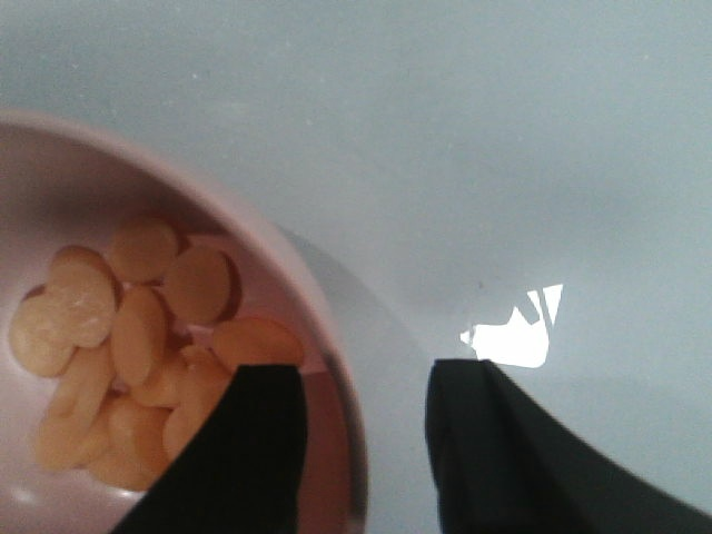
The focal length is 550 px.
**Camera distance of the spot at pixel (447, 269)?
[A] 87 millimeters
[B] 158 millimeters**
[B]

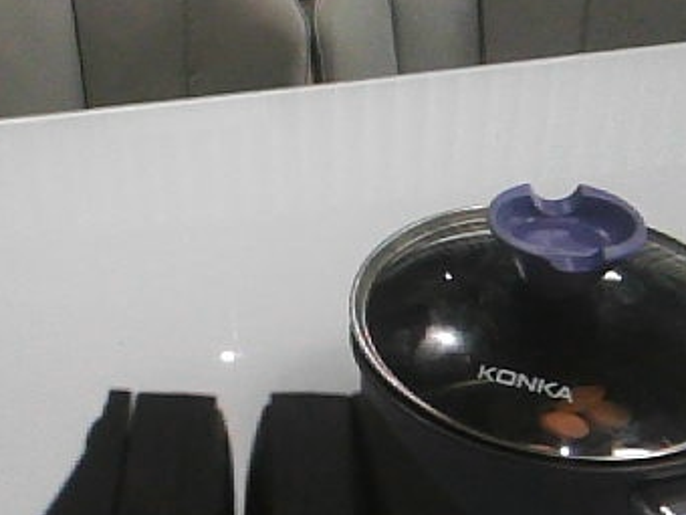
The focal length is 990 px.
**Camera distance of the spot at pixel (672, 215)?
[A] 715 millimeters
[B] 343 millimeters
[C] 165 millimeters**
[A]

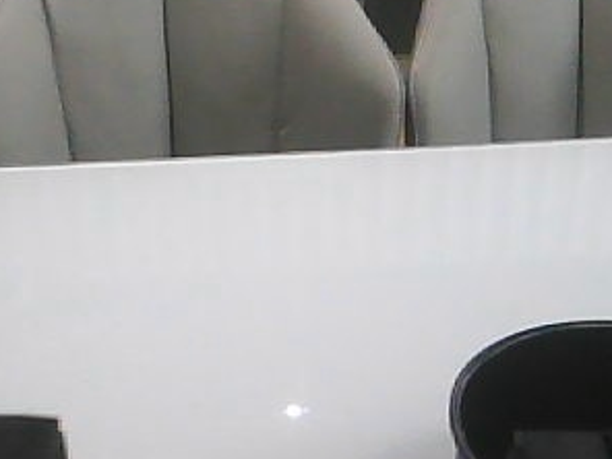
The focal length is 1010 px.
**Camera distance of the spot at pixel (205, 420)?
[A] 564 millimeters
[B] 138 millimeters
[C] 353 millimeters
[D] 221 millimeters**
[A]

